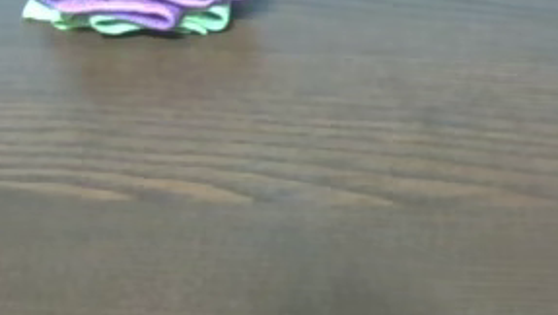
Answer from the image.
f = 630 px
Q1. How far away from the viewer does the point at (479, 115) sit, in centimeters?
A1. 36.9 cm

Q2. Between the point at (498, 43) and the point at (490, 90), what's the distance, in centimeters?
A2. 5.8 cm

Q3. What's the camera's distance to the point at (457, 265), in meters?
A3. 0.284 m

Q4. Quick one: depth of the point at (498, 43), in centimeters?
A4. 43.0 cm

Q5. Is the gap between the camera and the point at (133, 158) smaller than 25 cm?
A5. nope

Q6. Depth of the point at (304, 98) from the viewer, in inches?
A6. 15.3 in

